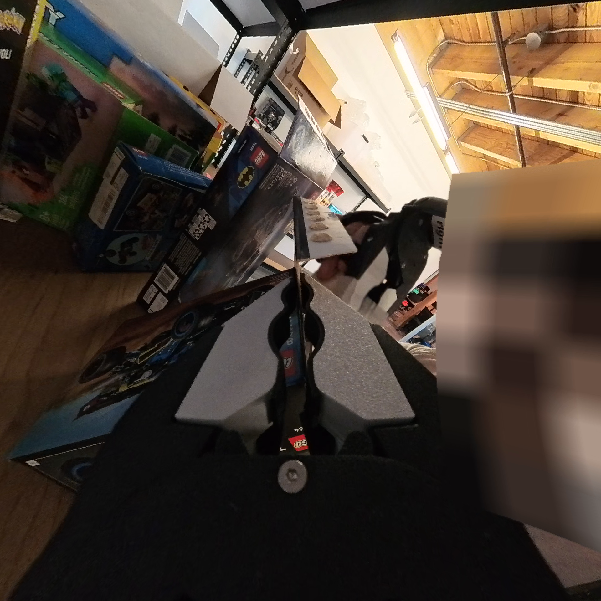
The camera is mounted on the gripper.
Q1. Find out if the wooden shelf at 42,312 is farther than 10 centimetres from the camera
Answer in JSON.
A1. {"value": true}

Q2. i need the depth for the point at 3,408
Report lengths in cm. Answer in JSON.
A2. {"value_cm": 19}

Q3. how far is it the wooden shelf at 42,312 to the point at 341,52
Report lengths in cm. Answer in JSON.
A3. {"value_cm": 386}

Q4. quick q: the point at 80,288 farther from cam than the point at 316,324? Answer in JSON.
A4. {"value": true}

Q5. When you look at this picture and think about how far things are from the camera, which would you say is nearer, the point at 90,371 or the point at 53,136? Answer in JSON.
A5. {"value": "point at 90,371"}

